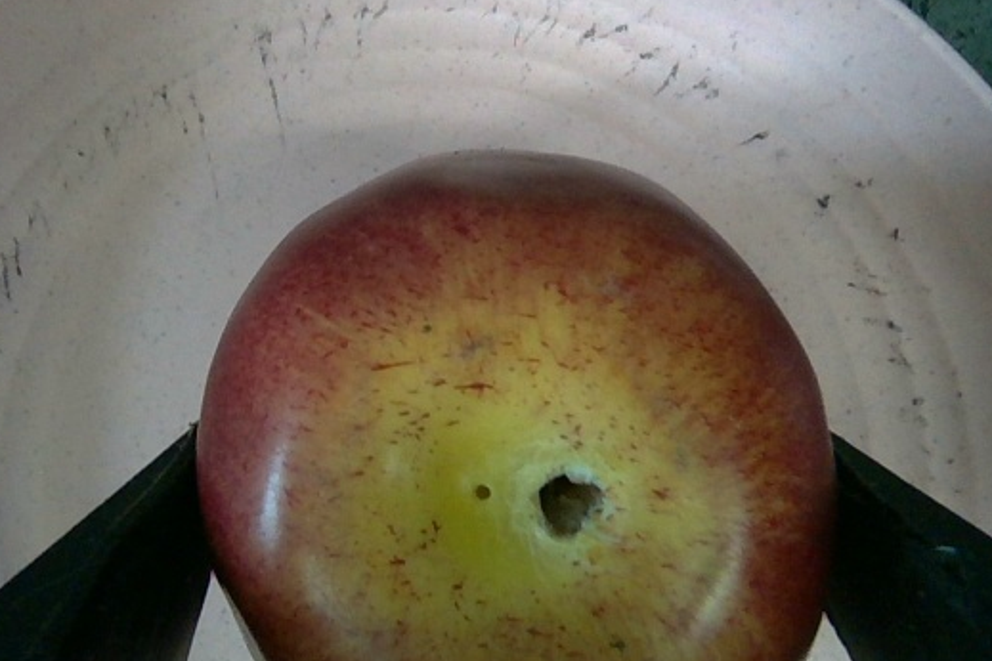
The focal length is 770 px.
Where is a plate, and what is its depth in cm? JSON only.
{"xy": [52, 211], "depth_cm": 14.8}
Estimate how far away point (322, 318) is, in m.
0.078
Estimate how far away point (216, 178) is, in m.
0.153
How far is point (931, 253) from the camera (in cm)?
13.7
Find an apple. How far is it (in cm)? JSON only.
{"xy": [518, 474], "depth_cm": 7.2}
